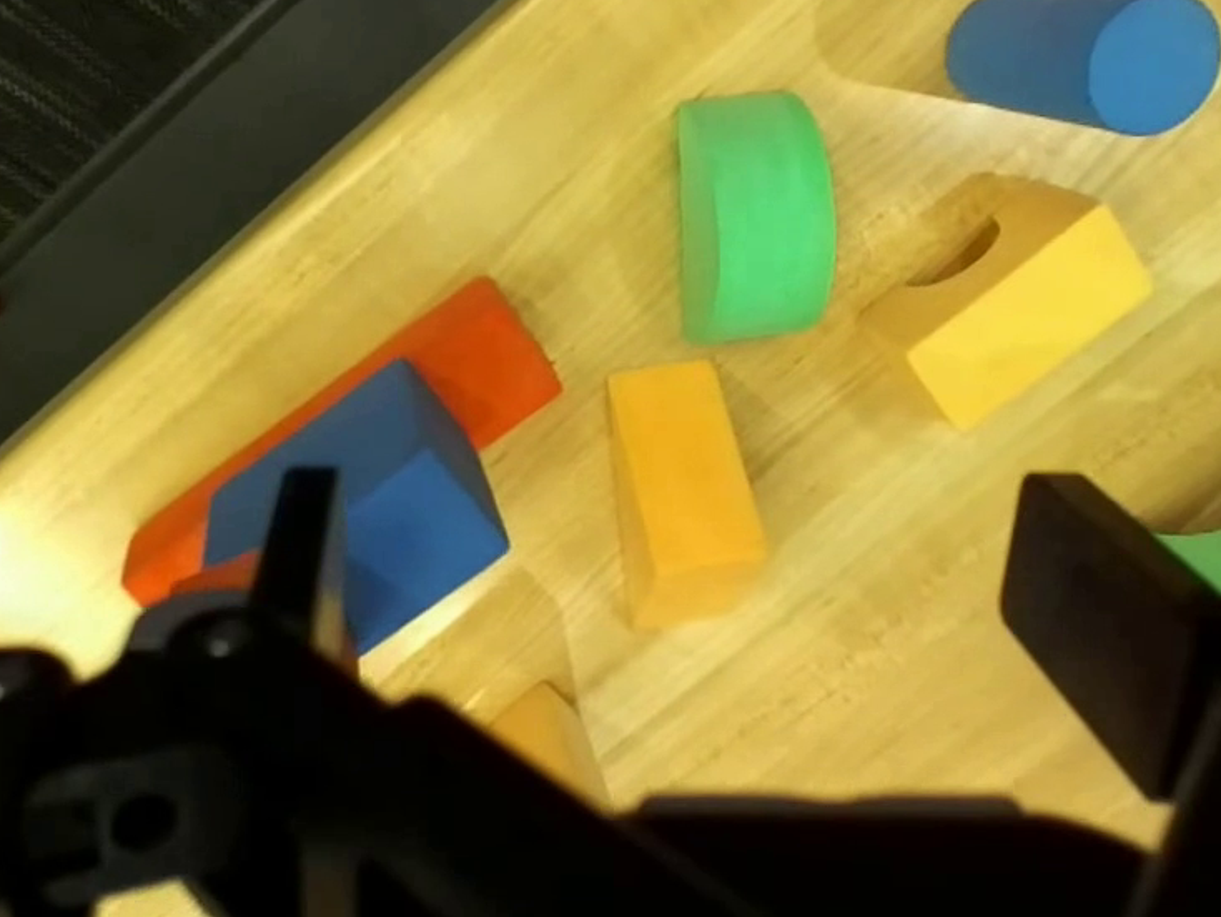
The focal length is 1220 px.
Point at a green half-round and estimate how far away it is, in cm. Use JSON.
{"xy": [759, 217], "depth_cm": 36.4}
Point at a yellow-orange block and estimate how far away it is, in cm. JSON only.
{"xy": [689, 490], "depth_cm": 39.7}
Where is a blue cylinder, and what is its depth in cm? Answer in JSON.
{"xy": [1087, 57], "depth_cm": 32.1}
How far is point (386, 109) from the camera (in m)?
0.402
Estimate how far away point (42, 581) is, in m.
0.420
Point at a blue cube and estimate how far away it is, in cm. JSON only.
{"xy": [371, 505], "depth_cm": 30.1}
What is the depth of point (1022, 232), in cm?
39.4
